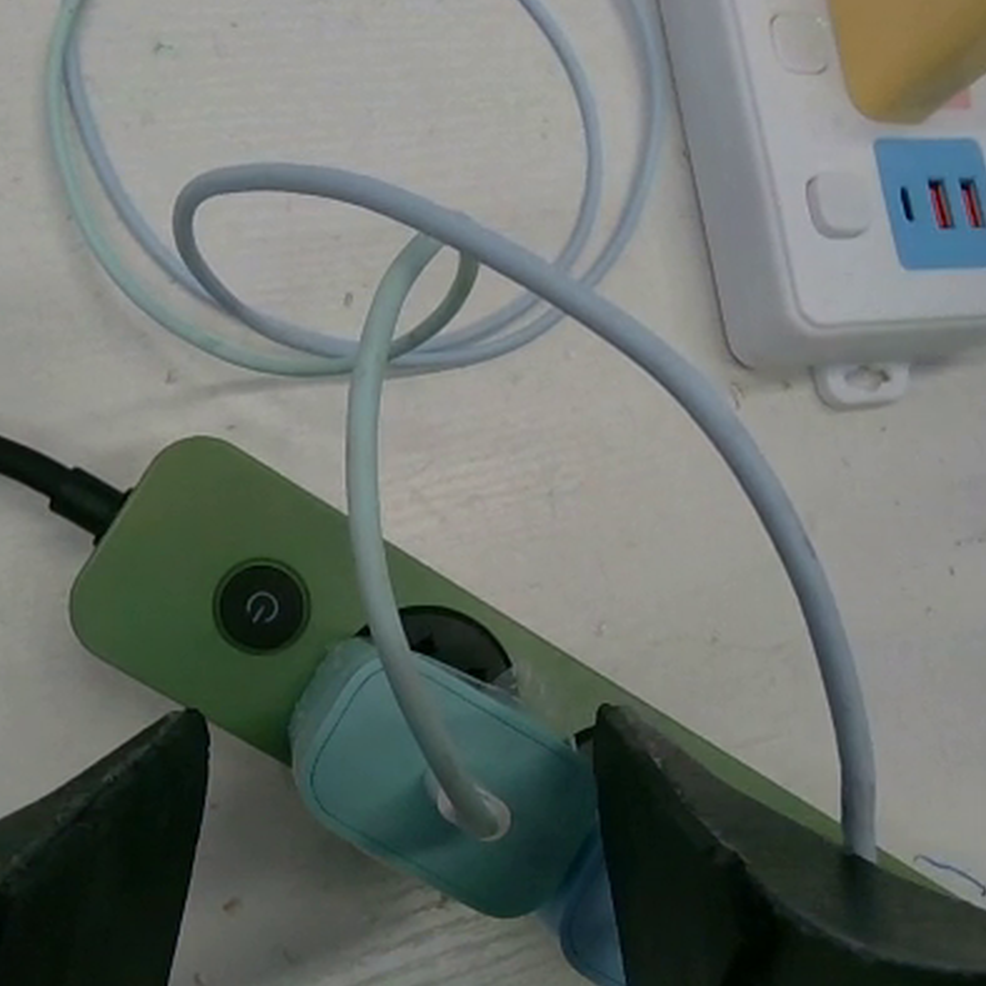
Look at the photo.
The vertical direction in the picture that takes the yellow plug to the white power strip at (867, 241) is down.
To avoid the yellow plug, the gripper should sidestep left.
In the frame, the green power strip at (221, 549) relative to the yellow plug is on the left.
The vertical direction in the picture that takes the green power strip at (221, 549) to the white power strip at (867, 241) is up.
